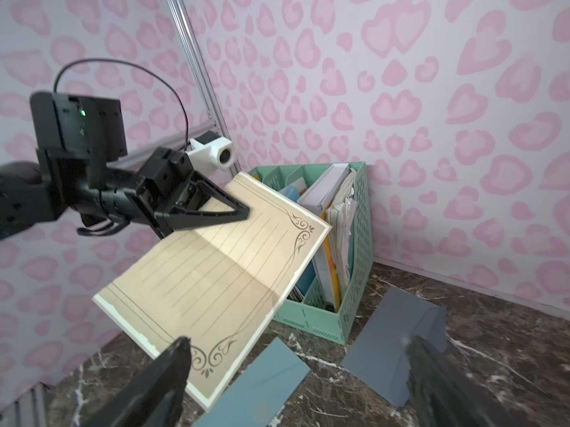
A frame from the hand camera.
In the gripper's forward direction, the gap from the tips to the beige lined letter paper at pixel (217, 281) measures one hundred fifteen millimetres.
In the gripper's forward direction, the gap from the tips to the green file organizer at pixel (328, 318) measures two hundred seventy-eight millimetres.
To grasp the green file organizer, the jaws have to slide right.
